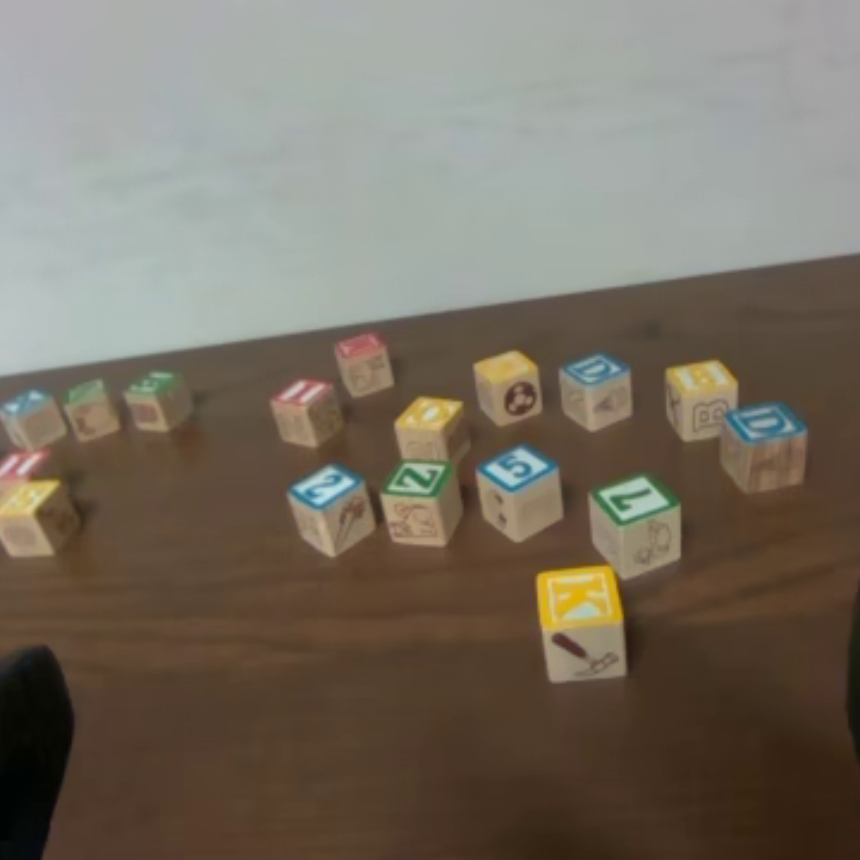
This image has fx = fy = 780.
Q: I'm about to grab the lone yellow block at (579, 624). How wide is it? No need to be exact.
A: 3 centimetres
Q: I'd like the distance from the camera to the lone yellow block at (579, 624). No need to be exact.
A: 29 centimetres
